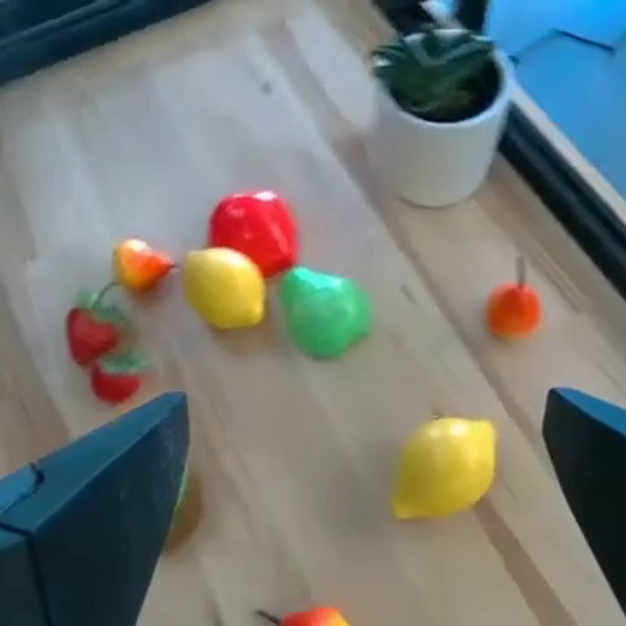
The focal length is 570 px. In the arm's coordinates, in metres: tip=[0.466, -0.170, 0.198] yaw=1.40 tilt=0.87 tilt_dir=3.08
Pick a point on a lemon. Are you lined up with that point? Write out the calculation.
Lemon: at (446, 468)
Where the gripper would land if lowered straight down: (394, 539)
Gap right in the image ≈ 0.025 m
Gap up in the image ≈ 0.025 m
Image right, in the arm's axes = (cos(yaw), sin(yaw)) = (cos(1.40), sin(1.40)) = (0.170, 0.985)
Image up, in the arm's axes = (-sin(yaw), cos(yaw)) = (-0.985, 0.170)
Move = gap right * image right + gap up * image up = 0.025 * (0.170, 0.985) + 0.025 * (-0.985, 0.170) = (-0.020, 0.029) m
New position = tip + move = (0.466, -0.170) + (-0.020, 0.029) = (0.446, -0.141) m
Length of the move = sqrt((-0.020)^2 + 0.029^2) = 0.035 m
Lined up (within 0.02 m)? 0.035 >= 0.02, so no
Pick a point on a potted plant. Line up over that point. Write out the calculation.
Potted plant: at (442, 106)
Where the gripper would land if lowered straight down: (394, 539)
Gap right in the image ≈ 0.041 m
Gap up in the image ≈ 0.212 m
Image right, in the arm's axes = (cos(yaw), sin(yaw)) = (cos(1.40), sin(1.40)) = (0.170, 0.985)
Image up, in the arm's axes = (-sin(yaw), cos(yaw)) = (-0.985, 0.170)
Move = gap right * image right + gap up * image up = 0.041 * (0.170, 0.985) + 0.212 * (-0.985, 0.170) = (-0.202, 0.076) m
New position = tip + move = (0.466, -0.170) + (-0.202, 0.076) = (0.264, -0.094) m
Length of the move = sqrt((-0.202)^2 + 0.076^2) = 0.216 m
Lined up before the move (within 0.02 m)? 0.216 >= 0.02, so no
